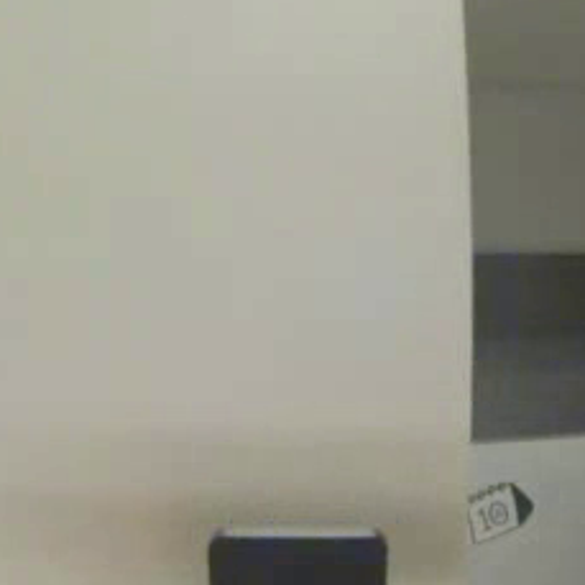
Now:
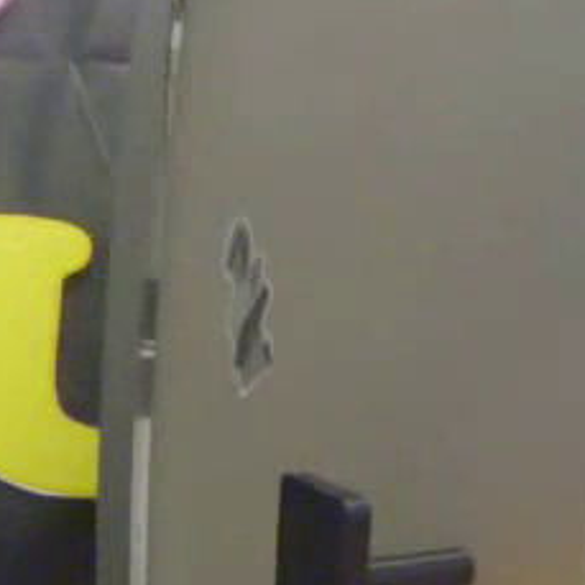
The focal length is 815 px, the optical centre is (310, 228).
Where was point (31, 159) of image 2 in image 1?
hidden
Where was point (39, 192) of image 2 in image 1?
hidden
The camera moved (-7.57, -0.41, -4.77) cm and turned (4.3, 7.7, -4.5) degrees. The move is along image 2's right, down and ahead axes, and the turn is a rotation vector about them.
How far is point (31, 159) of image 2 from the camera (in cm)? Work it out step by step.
Same point in image 1: hidden, so can't triangulate
Estimated depth ≈ 70.3 cm
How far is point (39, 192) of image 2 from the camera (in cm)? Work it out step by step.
Same point in image 1: hidden, so can't triangulate
Estimated depth ≈ 69.9 cm
